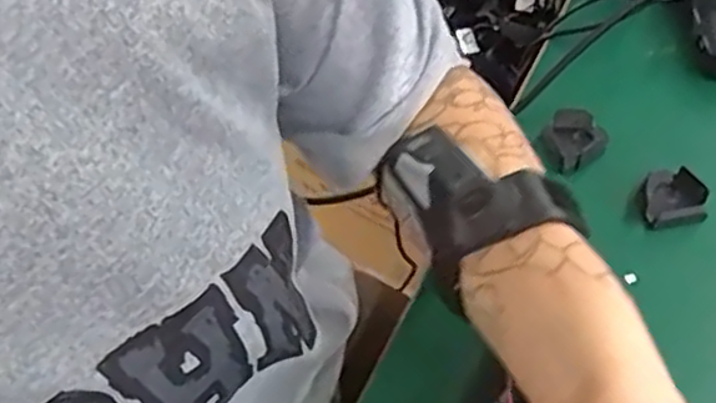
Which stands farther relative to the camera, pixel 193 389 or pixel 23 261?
pixel 193 389

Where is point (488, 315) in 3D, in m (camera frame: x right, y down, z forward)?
(0.055, 0.047, 0.328)

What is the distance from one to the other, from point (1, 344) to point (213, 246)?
0.070 metres

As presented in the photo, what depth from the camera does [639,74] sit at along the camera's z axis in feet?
1.704

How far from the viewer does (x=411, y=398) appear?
407 mm

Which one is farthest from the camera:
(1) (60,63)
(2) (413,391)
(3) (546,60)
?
(3) (546,60)

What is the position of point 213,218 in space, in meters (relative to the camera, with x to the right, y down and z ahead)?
(-0.048, 0.006, 0.267)

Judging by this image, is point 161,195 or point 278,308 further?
point 278,308

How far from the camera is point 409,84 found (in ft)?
1.243

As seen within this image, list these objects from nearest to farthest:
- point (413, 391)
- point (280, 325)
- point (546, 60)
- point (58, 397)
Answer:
point (58, 397)
point (280, 325)
point (413, 391)
point (546, 60)

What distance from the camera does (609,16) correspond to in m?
0.535

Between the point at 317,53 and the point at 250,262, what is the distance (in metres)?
0.100

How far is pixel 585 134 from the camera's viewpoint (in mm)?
490

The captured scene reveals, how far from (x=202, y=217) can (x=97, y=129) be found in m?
0.048

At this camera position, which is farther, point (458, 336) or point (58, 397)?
point (458, 336)

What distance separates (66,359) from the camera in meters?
0.240

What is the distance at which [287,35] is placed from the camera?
1.035 ft

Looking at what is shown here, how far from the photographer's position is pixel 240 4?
0.880 ft

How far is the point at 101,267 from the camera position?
23.3 cm

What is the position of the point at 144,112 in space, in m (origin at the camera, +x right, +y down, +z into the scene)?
(-0.063, -0.027, 0.239)

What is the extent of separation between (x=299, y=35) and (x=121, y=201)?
0.386ft

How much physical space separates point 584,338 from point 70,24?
19.6 cm

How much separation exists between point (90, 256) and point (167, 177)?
0.035m
